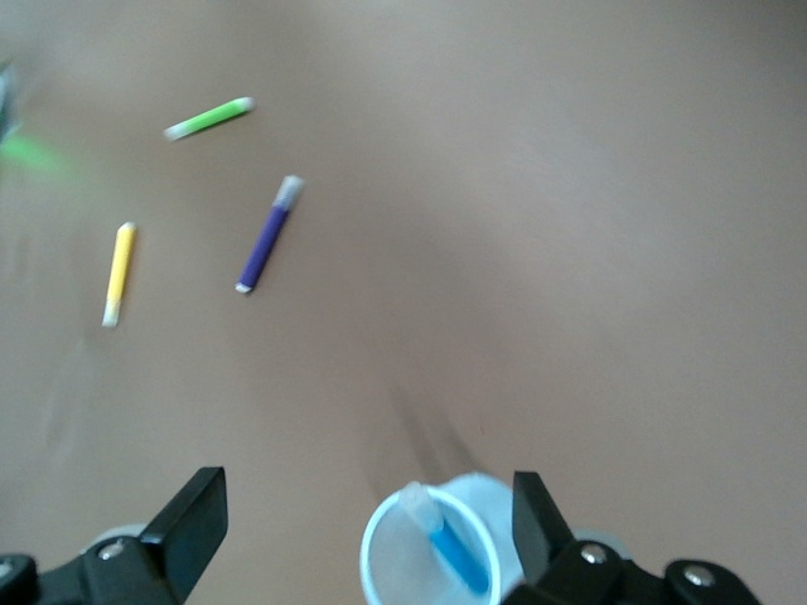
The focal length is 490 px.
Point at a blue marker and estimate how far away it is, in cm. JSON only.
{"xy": [290, 189], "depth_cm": 51.1}
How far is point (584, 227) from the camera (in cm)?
36.8
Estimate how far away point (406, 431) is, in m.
0.41
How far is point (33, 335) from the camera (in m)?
0.71
